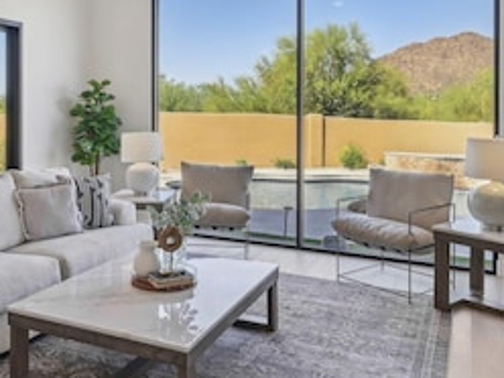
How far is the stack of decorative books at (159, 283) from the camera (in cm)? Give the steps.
Endpoints: (131, 284), (195, 280)
True size ≈ 33.5 cm
Size in pixels = √((195 − 131)² + (284 − 280)²) = 64 px
Focal length ≈ 550 px
Depth = focal length × true size ÷ size in pixels = 550 × 33.5 ÷ 64 = 287.9 cm
